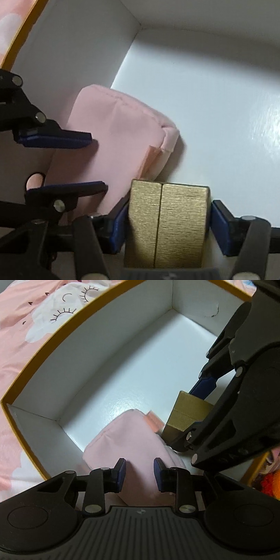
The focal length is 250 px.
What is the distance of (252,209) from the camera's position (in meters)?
0.168

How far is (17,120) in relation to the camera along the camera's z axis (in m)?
0.138

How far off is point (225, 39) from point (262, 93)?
59 millimetres

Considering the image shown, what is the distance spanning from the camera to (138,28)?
24.5 centimetres

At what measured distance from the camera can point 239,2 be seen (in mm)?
146

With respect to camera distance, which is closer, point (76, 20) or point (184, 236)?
point (184, 236)

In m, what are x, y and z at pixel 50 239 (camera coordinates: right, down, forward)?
(-0.034, 0.037, 0.088)

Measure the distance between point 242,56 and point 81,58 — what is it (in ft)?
0.438

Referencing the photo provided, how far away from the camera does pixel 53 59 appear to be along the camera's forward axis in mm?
183

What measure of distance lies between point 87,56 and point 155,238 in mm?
160

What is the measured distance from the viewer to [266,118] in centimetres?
17.6

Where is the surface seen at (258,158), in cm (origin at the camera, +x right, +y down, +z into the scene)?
(8.6, 1.4, 17.4)

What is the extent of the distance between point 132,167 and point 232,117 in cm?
8.5

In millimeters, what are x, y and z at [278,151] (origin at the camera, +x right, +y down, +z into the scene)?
(100, 8, 167)

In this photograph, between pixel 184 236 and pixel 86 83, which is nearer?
pixel 184 236

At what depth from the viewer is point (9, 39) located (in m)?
0.239

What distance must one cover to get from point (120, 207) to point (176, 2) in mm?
156

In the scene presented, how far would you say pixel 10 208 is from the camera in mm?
111

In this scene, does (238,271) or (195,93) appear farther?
(195,93)

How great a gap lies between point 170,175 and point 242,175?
0.055 metres

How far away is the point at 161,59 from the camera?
228 millimetres

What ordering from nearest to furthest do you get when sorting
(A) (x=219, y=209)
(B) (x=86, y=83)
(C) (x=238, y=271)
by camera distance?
(C) (x=238, y=271) < (A) (x=219, y=209) < (B) (x=86, y=83)

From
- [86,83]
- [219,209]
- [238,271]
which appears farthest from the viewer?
[86,83]
